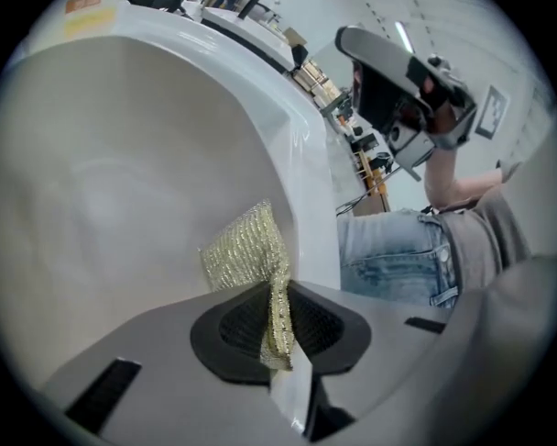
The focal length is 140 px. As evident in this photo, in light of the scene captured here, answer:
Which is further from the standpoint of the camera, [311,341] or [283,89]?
[283,89]

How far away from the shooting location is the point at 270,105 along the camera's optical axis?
0.171 meters

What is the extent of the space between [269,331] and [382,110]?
0.793 ft

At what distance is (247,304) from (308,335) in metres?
0.049

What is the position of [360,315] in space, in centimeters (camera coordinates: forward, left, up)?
(5.6, -4.1, -4.6)

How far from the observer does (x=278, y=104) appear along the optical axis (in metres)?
0.176

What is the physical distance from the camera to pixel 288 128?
187 mm

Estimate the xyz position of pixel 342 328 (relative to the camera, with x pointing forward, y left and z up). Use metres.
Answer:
(0.053, -0.030, -0.050)

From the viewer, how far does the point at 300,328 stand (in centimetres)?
9.0

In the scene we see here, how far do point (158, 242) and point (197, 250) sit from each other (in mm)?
39

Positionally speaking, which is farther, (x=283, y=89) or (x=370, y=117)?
(x=283, y=89)

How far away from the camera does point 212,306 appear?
0.219ft

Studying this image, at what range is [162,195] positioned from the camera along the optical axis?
115 millimetres

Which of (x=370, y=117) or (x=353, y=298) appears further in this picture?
(x=370, y=117)

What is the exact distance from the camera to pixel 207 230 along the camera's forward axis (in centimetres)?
13.7

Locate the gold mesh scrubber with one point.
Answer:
(250, 252)

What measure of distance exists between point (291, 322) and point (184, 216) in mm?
141

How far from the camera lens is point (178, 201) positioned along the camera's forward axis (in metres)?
0.124
